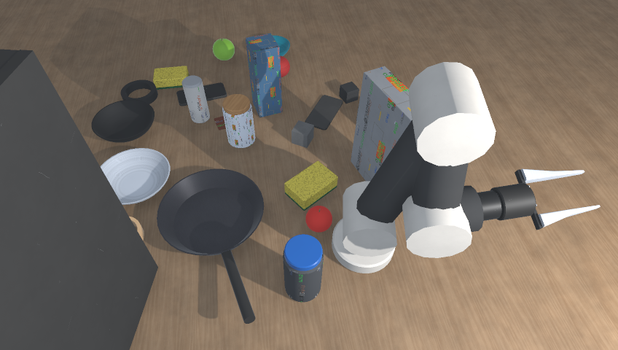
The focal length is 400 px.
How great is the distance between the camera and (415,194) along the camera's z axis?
665mm

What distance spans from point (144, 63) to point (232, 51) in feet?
0.980

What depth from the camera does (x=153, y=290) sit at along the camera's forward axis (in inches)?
32.56

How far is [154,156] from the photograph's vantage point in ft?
3.384

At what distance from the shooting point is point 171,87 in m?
1.253

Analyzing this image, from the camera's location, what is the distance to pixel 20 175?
0.449m

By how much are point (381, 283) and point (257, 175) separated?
412mm

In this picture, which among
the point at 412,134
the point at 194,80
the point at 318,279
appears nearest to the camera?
the point at 412,134

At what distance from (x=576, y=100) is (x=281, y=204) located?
3.278 ft

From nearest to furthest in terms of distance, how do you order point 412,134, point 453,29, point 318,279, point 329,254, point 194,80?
point 412,134 → point 318,279 → point 329,254 → point 194,80 → point 453,29

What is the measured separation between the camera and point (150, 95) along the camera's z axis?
1196 mm

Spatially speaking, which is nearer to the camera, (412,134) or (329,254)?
(412,134)

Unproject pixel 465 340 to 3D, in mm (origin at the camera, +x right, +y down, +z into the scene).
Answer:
(303, 322, 773)

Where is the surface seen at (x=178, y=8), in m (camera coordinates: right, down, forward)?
(-0.519, -0.661, 1.582)

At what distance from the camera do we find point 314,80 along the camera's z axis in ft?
4.253

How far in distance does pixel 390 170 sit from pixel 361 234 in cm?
15.5

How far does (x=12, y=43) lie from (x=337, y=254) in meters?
1.384

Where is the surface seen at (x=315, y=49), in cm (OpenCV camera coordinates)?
(2.5, -44.3, 141.1)

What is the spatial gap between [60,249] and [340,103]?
863 millimetres

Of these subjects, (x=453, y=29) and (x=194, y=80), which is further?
(x=453, y=29)

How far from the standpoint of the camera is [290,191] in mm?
962

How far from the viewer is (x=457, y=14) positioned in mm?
1593

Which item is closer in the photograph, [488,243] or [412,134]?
[412,134]
